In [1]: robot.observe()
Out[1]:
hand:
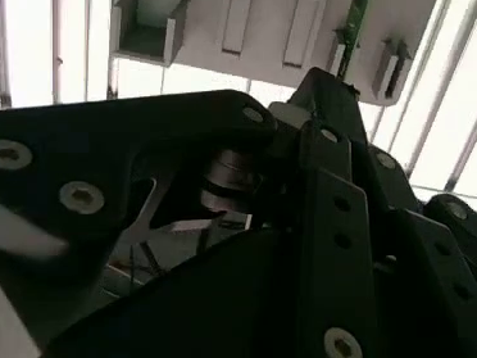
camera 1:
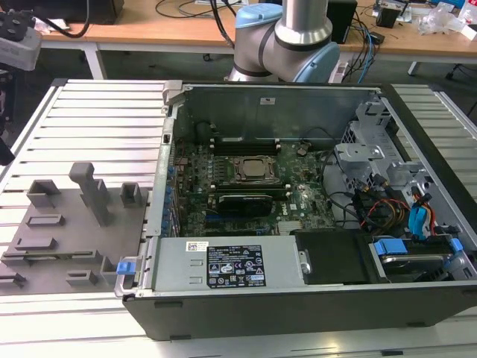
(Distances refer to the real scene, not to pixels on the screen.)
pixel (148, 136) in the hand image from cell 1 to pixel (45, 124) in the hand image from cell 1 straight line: 0.7 inches
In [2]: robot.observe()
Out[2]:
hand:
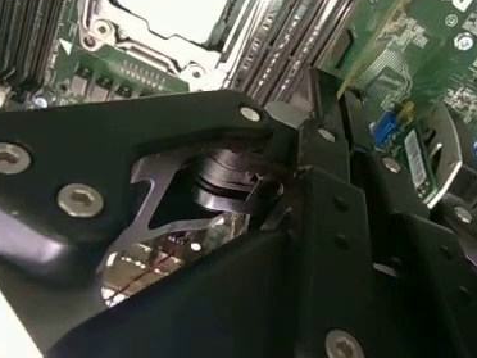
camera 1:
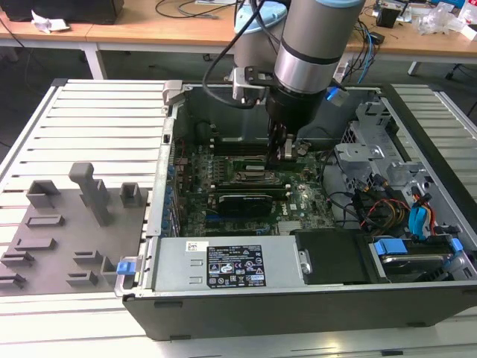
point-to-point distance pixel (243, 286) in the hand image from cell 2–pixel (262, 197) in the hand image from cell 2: 1.7 inches
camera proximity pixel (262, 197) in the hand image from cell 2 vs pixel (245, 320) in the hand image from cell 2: pixel (245, 320) in the hand image from cell 2
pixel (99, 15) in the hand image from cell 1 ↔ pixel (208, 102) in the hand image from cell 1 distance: 10.9 inches
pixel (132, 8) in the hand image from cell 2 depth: 8.6 inches
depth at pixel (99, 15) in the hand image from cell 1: 13.9 inches
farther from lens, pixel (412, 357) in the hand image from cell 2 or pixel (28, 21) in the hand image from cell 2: pixel (28, 21) in the hand image from cell 2
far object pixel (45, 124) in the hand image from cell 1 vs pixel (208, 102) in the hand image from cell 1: pixel (208, 102) in the hand image from cell 1
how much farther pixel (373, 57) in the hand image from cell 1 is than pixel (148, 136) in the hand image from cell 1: 9.7 inches
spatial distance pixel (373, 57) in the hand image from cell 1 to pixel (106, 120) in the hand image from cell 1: 11.2 inches
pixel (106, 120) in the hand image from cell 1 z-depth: 3.7 inches
